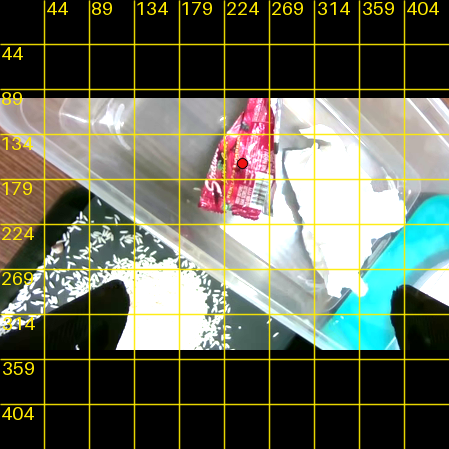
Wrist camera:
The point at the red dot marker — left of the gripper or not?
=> yes
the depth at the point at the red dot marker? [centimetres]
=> Estimated at 24.9 cm.
